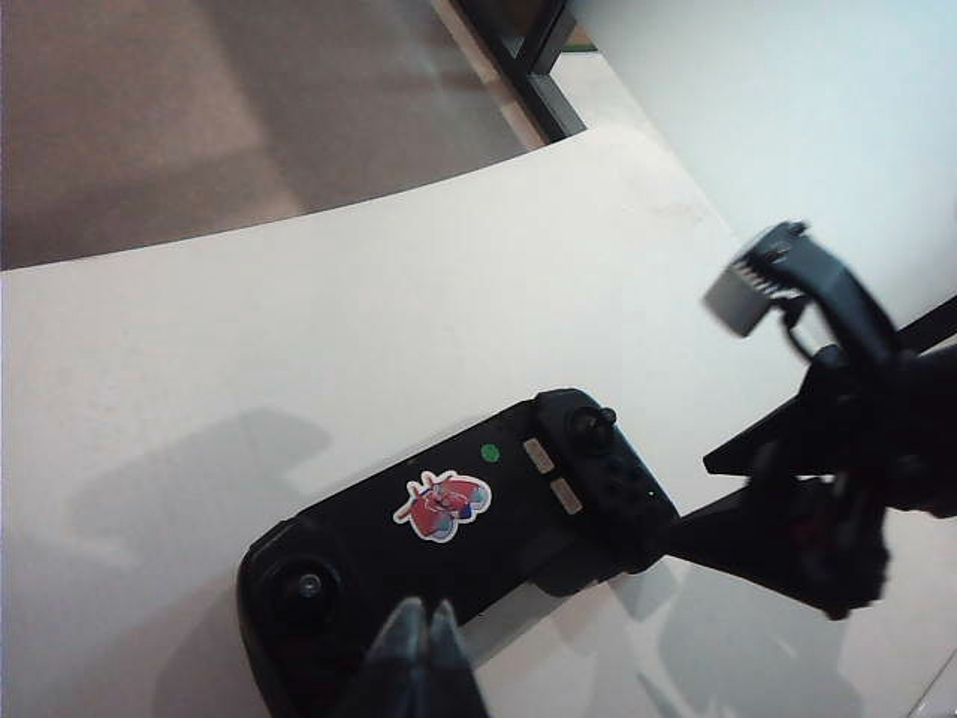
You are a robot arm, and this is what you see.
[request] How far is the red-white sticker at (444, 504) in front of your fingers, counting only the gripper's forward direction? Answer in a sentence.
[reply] To be level with the red-white sticker at (444, 504), the gripper must still advance 0.192m.
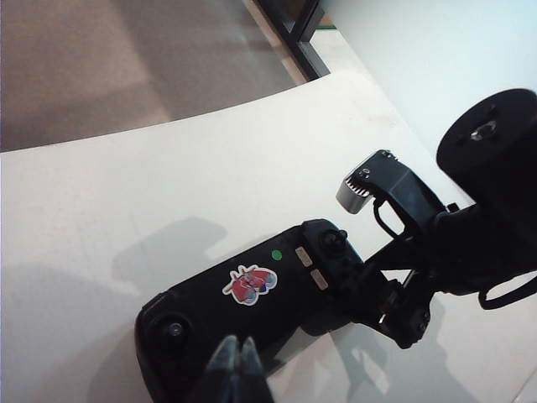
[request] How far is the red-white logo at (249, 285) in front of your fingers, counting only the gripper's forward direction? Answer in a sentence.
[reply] To be level with the red-white logo at (249, 285), the gripper must still advance 0.191m.
